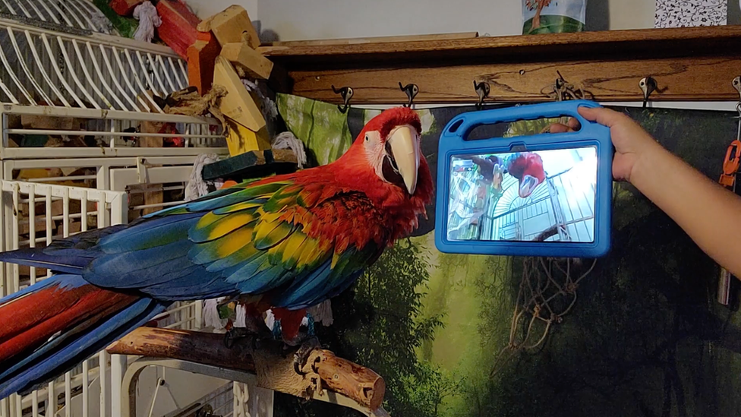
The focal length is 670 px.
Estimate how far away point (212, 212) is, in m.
0.836
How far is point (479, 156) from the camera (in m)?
1.004
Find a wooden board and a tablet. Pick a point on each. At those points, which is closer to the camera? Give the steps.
Wooden board: pixel (370, 39), depth ≈ 130.1 cm
Tablet: pixel (525, 187), depth ≈ 97.1 cm
Depths: 97.1 < 130.1
Answer: tablet
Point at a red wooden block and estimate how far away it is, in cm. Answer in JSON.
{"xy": [202, 61], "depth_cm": 123.9}
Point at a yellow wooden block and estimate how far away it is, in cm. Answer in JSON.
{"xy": [236, 97], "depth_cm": 121.7}
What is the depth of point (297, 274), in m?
0.838
